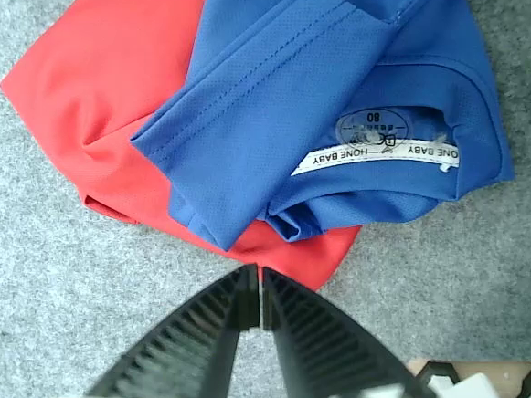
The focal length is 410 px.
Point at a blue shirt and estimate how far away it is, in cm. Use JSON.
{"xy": [292, 96], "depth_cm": 18.2}
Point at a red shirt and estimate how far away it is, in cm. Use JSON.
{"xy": [92, 96], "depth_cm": 20.8}
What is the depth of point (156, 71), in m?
0.20
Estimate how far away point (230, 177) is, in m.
0.19
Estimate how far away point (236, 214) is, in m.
0.20
